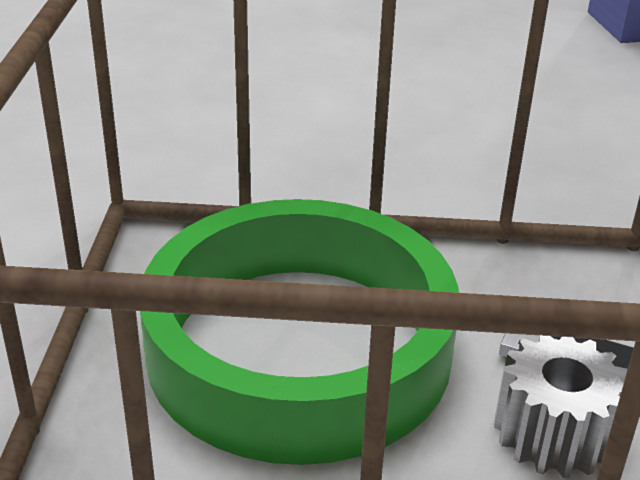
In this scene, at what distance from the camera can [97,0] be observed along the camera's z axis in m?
0.306

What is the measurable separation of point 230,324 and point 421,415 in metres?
0.070

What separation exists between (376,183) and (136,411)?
0.555 ft

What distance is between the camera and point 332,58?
1.537ft

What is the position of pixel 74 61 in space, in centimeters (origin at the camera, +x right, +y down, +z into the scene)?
(-11.5, -8.4, 45.9)

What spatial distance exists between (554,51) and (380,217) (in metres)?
0.208

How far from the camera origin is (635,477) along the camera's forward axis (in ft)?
0.862

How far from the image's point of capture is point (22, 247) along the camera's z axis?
1.115 feet

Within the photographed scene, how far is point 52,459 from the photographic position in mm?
263

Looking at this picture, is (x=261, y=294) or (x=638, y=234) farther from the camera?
(x=638, y=234)

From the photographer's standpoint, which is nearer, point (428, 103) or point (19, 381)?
point (19, 381)

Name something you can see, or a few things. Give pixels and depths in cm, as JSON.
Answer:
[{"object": "gear", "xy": [556, 414], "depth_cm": 25.1}]

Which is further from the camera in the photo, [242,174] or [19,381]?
[242,174]

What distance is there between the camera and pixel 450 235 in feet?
1.139

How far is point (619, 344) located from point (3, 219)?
21.6 cm

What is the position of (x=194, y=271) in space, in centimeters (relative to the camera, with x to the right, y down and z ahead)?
(-3.9, 1.0, 30.7)

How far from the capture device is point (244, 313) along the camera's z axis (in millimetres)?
168

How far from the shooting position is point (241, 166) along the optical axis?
1.106 ft
